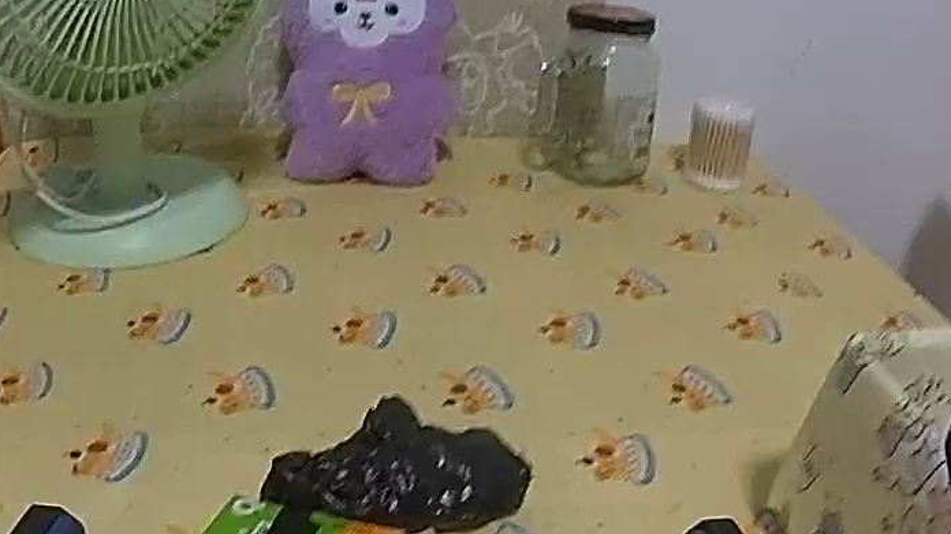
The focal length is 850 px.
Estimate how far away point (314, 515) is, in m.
0.297
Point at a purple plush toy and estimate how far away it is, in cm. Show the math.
Position in the image: (369, 10)
Endpoints: (287, 49), (443, 49)
Size in the image = 443 - 287 = 156 px
Actual size ≈ 12.2 cm
Depth = focal length × actual size / size in the image = 850 × 12.2 / 156 = 66.5 cm
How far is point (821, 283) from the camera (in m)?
0.521
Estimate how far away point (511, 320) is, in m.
0.477
